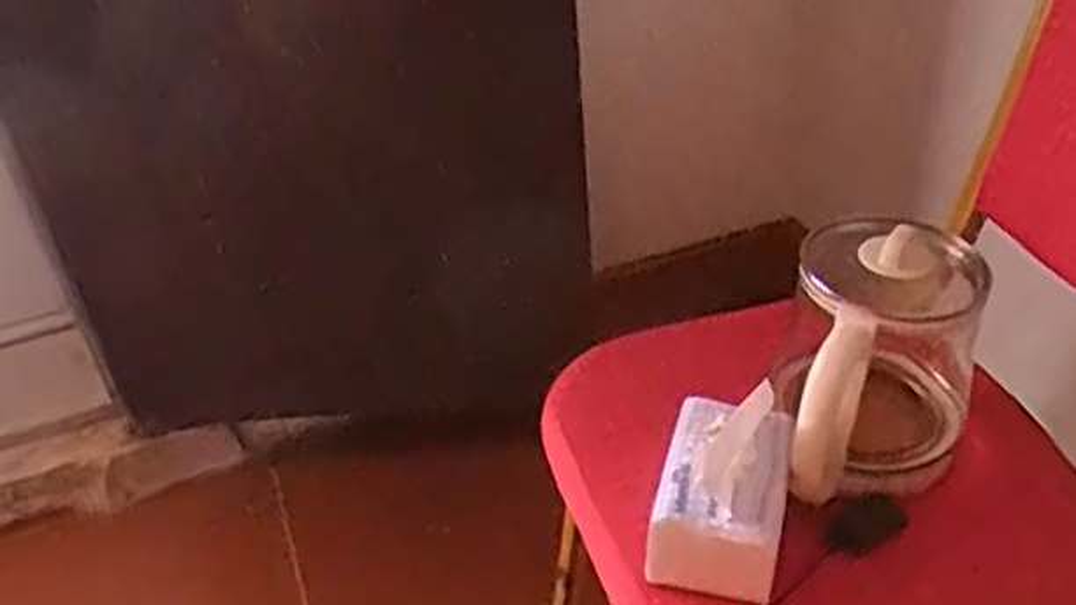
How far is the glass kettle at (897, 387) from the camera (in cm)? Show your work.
Edge pixels: (879, 216), (879, 493)
Actual span ≈ 21.6 cm
Span in pixels = 493 - 216 = 277 px
Focal length ≈ 1070 px
Distance from the camera = focal length × actual span / span in pixels = 1070 × 21.6 / 277 = 83.4 cm
